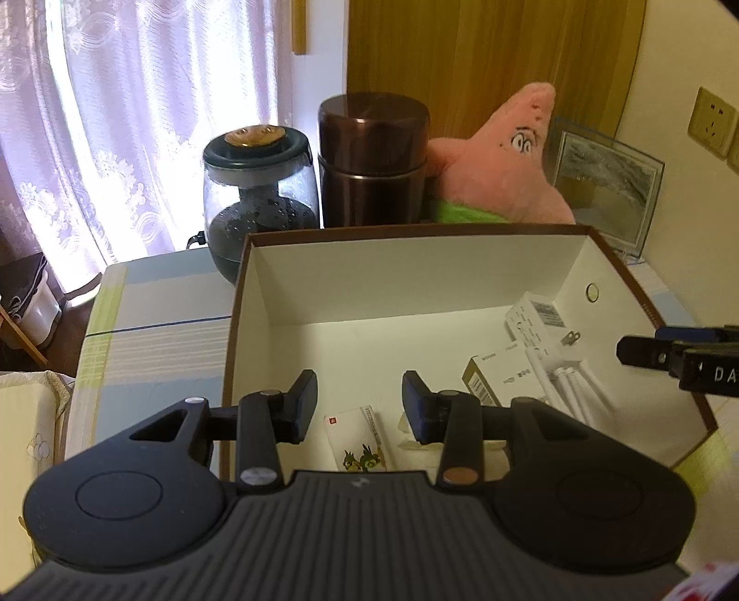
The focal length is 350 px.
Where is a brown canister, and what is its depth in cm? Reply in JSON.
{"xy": [373, 136], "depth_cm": 27.8}
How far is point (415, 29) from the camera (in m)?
0.293
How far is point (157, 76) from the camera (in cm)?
83.2
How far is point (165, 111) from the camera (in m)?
0.934
